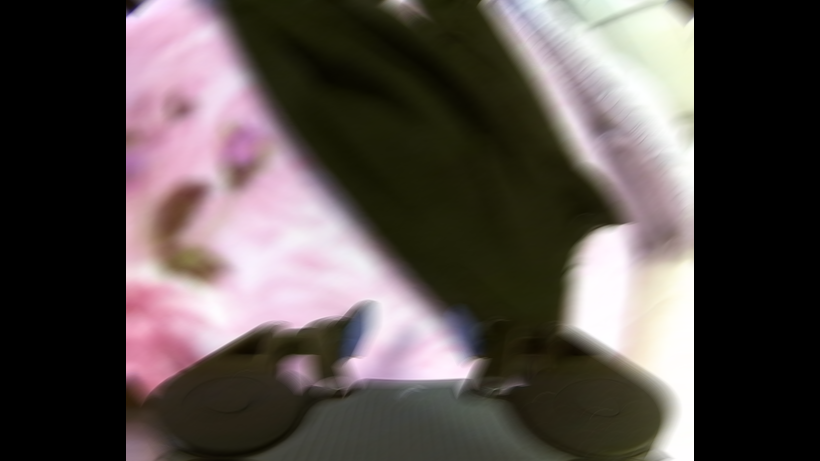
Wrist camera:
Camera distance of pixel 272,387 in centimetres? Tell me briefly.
Pixel 272,387 lies at roughly 5.1 centimetres from the camera.

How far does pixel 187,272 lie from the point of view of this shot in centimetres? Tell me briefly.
The distance between the lens and pixel 187,272 is 15.4 centimetres.

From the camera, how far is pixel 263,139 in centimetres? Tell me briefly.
From the lens, pixel 263,139 is about 18.8 centimetres away.

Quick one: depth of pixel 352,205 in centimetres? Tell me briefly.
The camera sees pixel 352,205 at a depth of 21.4 centimetres.

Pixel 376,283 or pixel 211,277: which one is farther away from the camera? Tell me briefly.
Between pixel 211,277 and pixel 376,283, the one that lies farther from the camera is pixel 376,283.

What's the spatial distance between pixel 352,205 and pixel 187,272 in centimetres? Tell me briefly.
The segment joining pixel 352,205 and pixel 187,272 has a length of 15.1 centimetres.

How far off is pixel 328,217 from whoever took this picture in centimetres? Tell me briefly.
Along the camera's viewing axis, pixel 328,217 is 20.7 centimetres out.

